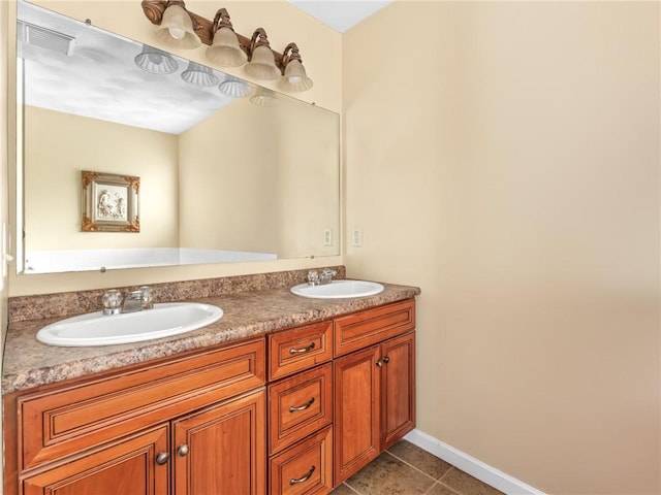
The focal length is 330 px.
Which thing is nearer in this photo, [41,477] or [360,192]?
[41,477]

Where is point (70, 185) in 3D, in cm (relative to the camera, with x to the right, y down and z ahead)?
(-94, -23, 120)

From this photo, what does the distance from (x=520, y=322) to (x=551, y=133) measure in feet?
2.56

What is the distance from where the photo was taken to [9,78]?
1.08 m

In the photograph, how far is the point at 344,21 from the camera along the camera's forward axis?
203 cm

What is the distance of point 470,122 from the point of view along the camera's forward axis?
1545 mm

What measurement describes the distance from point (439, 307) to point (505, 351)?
1.14ft

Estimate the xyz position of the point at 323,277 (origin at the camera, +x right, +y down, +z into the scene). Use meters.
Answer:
(-0.04, 0.17, 1.86)

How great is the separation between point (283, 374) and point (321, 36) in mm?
1968

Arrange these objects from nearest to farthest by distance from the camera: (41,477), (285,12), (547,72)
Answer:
(41,477) → (547,72) → (285,12)

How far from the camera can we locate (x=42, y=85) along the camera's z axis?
115 cm

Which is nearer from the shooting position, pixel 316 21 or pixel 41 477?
pixel 41 477

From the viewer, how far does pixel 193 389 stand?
38.0 inches

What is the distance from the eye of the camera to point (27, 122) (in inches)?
43.9

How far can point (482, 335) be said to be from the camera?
5.03ft

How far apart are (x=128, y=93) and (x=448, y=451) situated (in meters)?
2.17

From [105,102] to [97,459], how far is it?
121 cm

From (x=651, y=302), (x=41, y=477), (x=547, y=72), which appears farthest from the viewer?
(x=547, y=72)

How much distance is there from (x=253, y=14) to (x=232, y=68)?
332 mm

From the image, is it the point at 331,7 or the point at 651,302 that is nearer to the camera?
the point at 651,302

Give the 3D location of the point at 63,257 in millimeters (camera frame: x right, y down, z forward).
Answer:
(-953, 35, 1180)

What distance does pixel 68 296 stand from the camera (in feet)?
3.89

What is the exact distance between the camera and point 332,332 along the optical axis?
52.8 inches
